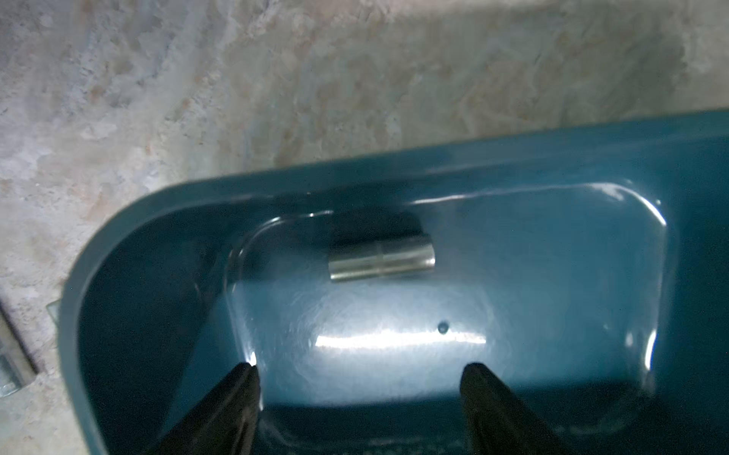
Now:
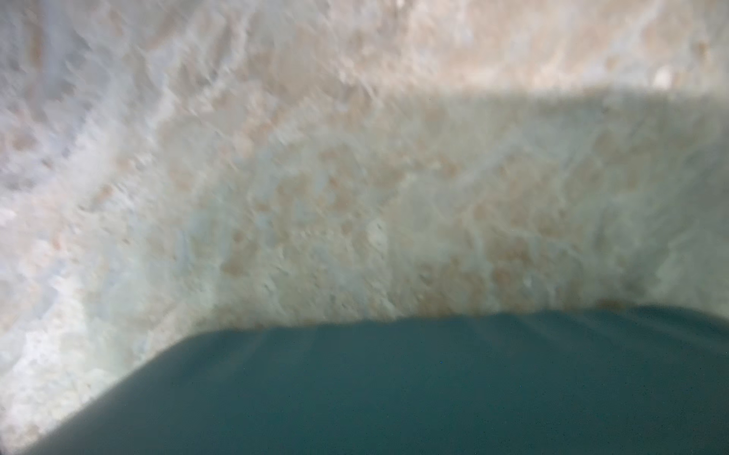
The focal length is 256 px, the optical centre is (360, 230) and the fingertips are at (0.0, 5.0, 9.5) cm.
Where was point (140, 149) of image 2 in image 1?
[211, 68]
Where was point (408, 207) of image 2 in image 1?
[416, 102]
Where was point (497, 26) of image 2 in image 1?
out of view
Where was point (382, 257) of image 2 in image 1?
[397, 145]
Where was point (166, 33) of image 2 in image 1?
out of view
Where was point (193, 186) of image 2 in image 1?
[252, 95]
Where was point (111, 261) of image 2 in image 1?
[190, 161]
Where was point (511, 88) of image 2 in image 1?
[489, 1]
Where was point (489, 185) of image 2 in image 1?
[478, 80]
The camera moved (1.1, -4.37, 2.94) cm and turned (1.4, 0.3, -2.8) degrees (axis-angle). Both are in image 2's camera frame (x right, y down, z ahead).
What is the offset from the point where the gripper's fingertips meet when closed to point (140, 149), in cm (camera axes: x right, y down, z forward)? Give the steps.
Match in image 1: (211, 68)
Lens distortion: small, but non-square pixels can throw off triangulation
Depth by eye ≈ 8.8 cm
Right of the camera ≈ -7.6 cm
Down from the camera ≈ -2.6 cm
From the fingertips = (right, down, depth) - fingertips = (-7.6, -2.6, 8.8) - (0.0, 5.0, 9.5) = (-7.6, -7.6, -0.7) cm
Between the fingers? no
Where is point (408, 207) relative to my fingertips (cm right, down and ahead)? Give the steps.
Match in image 1: (416, 102)
Lens distortion: small, but non-square pixels can throw off triangulation
Depth by eye ≈ 9.0 cm
Right of the camera = (x - centre x) × depth / focal length = (408 - 360) × 9.0 / 256 = 1.7 cm
Down from the camera = (y - centre y) × depth / focal length = (207 - 230) × 9.0 / 256 = -0.8 cm
From the fingertips = (right, down, depth) - fingertips = (1.7, -0.8, 9.0) - (0.0, 5.0, 9.5) = (1.7, -5.8, -0.5) cm
Between the fingers? no
